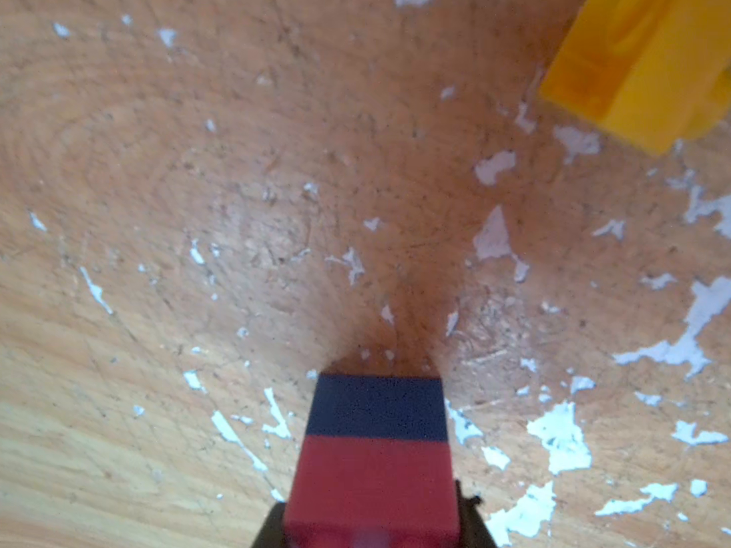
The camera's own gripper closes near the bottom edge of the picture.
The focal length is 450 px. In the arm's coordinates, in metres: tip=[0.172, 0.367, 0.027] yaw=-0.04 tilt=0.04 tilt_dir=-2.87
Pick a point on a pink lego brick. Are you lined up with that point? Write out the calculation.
Pink lego brick: at (374, 502)
Going straight down, the gripper lands at: (377, 526)
Offset right in the image ≈ -0.001 m
Offset up in the image ≈ 0.019 m
Image right, in the arm's axes = (cos(yaw), sin(yaw)) = (cos(-0.04), sin(-0.04)) = (0.999, -0.040)
Image up, in the arm's axes = (-sin(yaw), cos(yaw)) = (0.040, 0.999)
Move = offset right × image right + offset up × image up = -0.001 × (0.999, -0.040) + 0.019 × (0.040, 0.999) = (0.000, 0.019) m
New position = tip + move = (0.172, 0.367) + (0.000, 0.019) = (0.172, 0.386) m
Distance to move = √(0.000² + 0.019²) = 0.019 m
Lined up (within 0.02 m)? 0.019 < 0.02, so yes
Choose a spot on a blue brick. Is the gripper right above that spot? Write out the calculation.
Blue brick: at (375, 407)
Going straight down, the gripper lands at: (377, 526)
Offset right in the image ≈ -0.001 m
Offset up in the image ≈ 0.022 m
Image right, in the arm's axes = (cos(yaw), sin(yaw)) = (cos(-0.04), sin(-0.04)) = (0.999, -0.040)
Image up, in the arm's axes = (-sin(yaw), cos(yaw)) = (0.040, 0.999)
Move = offset right × image right + offset up × image up = -0.001 × (0.999, -0.040) + 0.022 × (0.040, 0.999) = (0.000, 0.022) m
New position = tip + move = (0.172, 0.367) + (0.000, 0.022) = (0.172, 0.389) m
Distance to move = √(0.000² + 0.022²) = 0.022 m
Lined up (within 0.02 m)? 0.022 ≥ 0.02, so no
